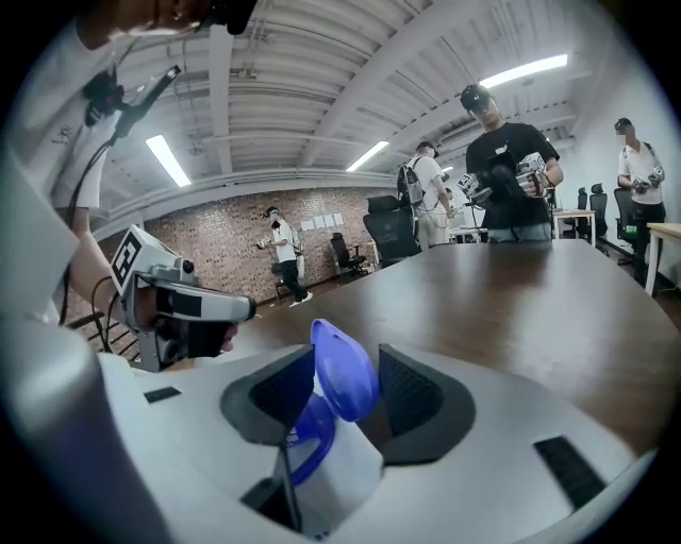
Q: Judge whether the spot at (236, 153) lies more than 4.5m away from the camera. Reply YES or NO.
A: NO
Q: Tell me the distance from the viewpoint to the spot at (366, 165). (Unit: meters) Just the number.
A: 3.95
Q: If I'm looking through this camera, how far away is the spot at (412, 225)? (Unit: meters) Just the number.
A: 1.43
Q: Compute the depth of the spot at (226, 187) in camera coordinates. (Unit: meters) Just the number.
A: 2.73
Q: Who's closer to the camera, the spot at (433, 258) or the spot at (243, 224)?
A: spot at (433, 258)
